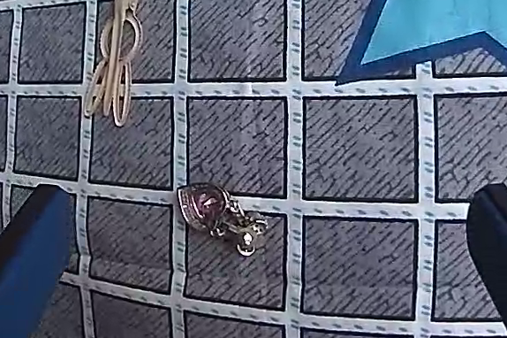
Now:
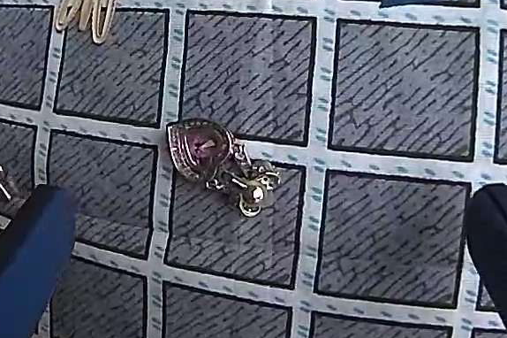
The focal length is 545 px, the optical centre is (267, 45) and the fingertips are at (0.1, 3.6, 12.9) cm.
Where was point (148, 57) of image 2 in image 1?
[160, 135]
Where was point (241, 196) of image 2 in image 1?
[238, 240]
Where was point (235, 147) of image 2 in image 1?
[231, 202]
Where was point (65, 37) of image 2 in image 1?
[93, 121]
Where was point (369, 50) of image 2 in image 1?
[329, 120]
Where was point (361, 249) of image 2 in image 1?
[335, 276]
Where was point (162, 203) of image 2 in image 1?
[179, 249]
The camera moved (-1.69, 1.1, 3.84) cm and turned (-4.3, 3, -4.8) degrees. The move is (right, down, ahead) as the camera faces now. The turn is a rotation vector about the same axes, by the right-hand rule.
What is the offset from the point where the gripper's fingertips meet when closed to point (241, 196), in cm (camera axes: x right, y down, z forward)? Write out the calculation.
Match in image 1: (238, 240)
Lens distortion: small
Without the rotation = (238, 240) rotated by (4.3, -3, 4.8) degrees = (196, 192)
Disparity in x = 196 - 241 = -45 px
Pixels from centre = 196 - 267 = -71 px
Depth = (focal length · move right - pixels from centre · move ahead) / disparity = (545 · (-1.69) - (-71) · 3.84) / (-45) = (-921.05 - (-272.64)) / (-45) = -648.41 / (-45) = 14.4 cm
Right of the camera = (x - centre x) · depth / focal length = (241 - 267) · 14.4 / 545 = -0.7 cm
Down from the camera = (y - centre y) · depth / focal length = (196 - 45) · 14.4 / 545 = 4.0 cm
From the fingertips = (right, down, depth) - fingertips = (-0.7, 4.0, 14.4) - (0.1, 3.6, 12.9) = (-0.8, 0.4, 1.5) cm
Would closing now pinch that exact spot? maybe
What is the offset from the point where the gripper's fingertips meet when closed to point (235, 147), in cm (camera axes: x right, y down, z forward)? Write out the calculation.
Match in image 1: (231, 202)
Lens distortion: small
Without the rotation = (231, 202) rotated by (4.3, -3, 4.8) degrees = (192, 155)
Disparity in x = 192 - 235 = -43 px
Pixels from centre = 192 - 267 = -75 px
Depth = (focal length · move right - pixels from centre · move ahead) / disparity = (545 · (-1.69) - (-75) · 3.84) / (-43) = (-921.05 - (-288)) / (-43) = -633.05 / (-43) = 14.7 cm
Right of the camera = (x - centre x) · depth / focal length = (235 - 267) · 14.7 / 545 = -0.9 cm
Down from the camera = (y - centre y) · depth / focal length = (147 - 45) · 14.7 / 545 = 2.8 cm
From the fingertips = (right, down, depth) - fingertips = (-0.9, 2.8, 14.7) - (0.1, 3.6, 12.9) = (-1.0, -0.8, 1.8) cm
Would closing now pinch that exact spot? no
